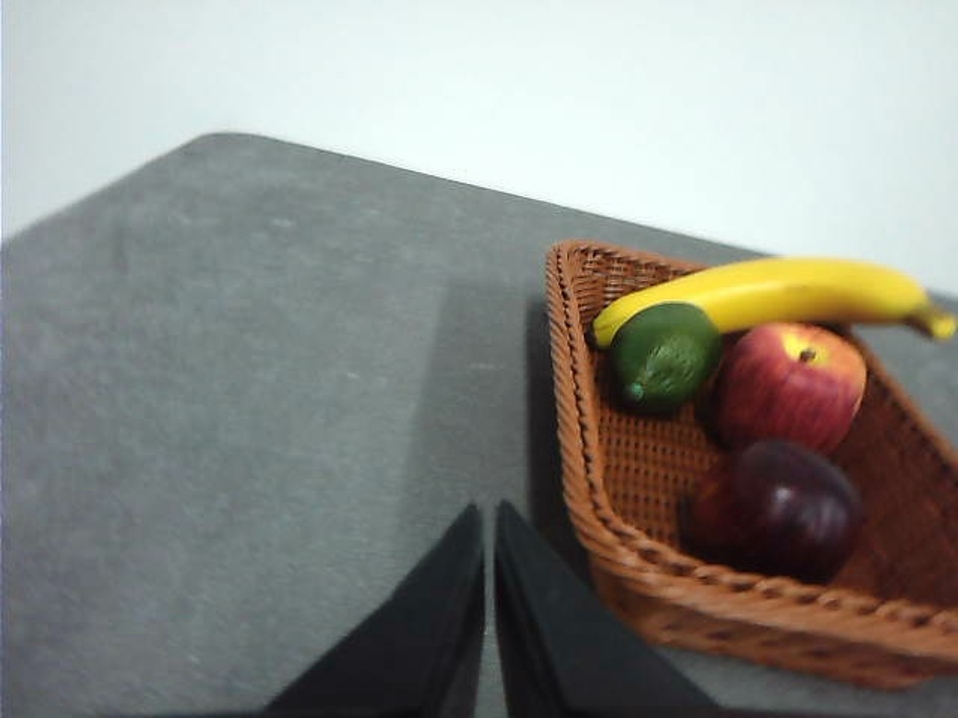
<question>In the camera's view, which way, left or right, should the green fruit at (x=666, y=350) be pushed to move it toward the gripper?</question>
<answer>left</answer>
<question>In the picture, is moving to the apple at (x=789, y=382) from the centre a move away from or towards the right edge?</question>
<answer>towards</answer>
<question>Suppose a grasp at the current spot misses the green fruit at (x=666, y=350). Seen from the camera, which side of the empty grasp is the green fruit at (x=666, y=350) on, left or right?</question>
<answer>right</answer>
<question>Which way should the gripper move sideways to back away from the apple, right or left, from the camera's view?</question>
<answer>left</answer>
